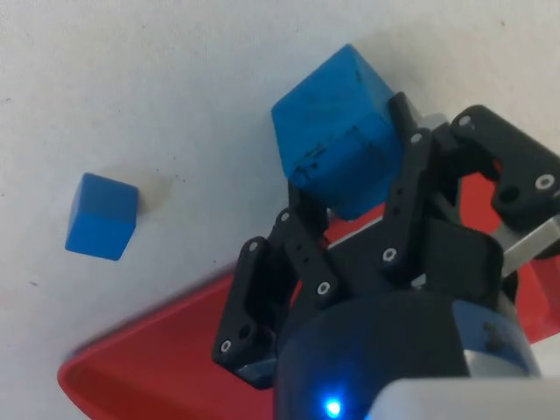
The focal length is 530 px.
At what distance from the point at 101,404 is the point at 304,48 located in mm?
318

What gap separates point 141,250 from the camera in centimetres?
32.2

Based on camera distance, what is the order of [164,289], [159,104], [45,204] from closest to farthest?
[159,104] < [45,204] < [164,289]

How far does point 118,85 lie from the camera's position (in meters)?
0.239

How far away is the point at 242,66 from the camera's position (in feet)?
0.788

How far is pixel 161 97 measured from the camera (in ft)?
0.809

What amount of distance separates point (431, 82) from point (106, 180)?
0.560 ft

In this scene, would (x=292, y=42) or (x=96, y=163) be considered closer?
(x=292, y=42)

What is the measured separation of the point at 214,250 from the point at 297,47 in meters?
0.143

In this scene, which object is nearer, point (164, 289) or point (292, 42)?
point (292, 42)

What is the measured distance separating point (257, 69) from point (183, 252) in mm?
134

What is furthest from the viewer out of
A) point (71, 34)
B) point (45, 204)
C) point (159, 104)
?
point (45, 204)

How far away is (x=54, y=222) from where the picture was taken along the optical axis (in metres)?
0.295

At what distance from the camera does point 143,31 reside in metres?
0.223

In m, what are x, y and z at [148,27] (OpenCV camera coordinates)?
(-0.055, -0.079, 0.221)

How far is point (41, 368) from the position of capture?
404 millimetres

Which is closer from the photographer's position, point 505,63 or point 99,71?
point 99,71

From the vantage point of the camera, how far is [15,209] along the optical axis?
0.933 feet

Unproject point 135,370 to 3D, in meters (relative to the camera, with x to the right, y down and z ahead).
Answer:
(-0.115, 0.119, 0.420)

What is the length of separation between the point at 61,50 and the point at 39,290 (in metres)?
0.171

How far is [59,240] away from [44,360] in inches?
5.42

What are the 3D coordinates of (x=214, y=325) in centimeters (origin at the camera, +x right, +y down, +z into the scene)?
(-4.9, 7.8, 39.1)

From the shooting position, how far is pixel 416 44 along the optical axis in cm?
24.4
